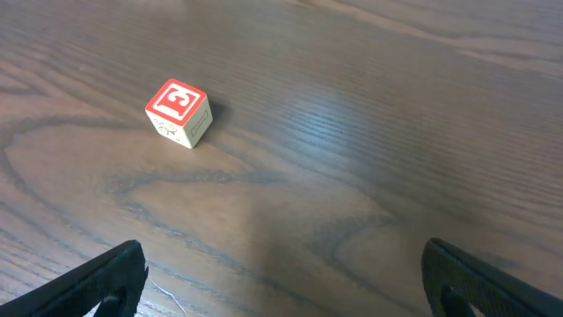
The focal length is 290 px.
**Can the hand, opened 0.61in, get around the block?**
no

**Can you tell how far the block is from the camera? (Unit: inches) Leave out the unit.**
7.2

